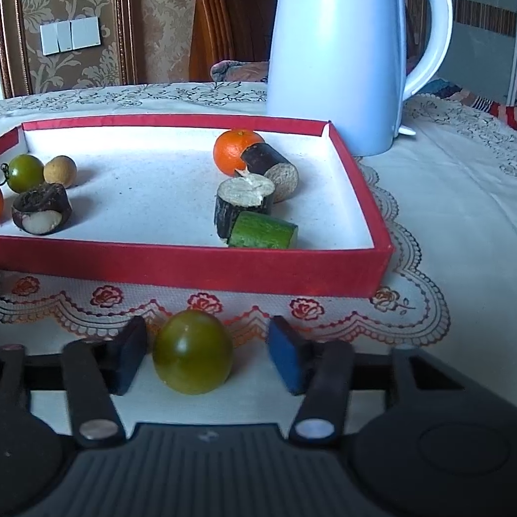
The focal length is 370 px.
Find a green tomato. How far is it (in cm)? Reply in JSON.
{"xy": [193, 352], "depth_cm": 12.0}
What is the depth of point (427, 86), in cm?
150.7
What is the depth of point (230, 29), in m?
1.121
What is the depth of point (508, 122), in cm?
131.8
